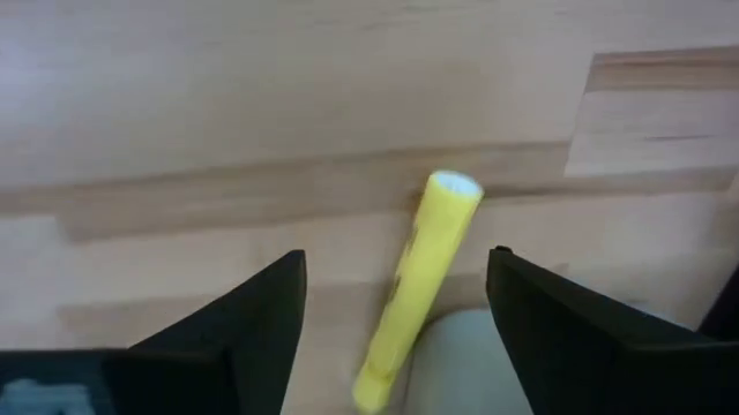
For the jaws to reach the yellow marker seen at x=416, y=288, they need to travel 1 centimetre to the right, 3 centimetres down and 3 centimetres forward.
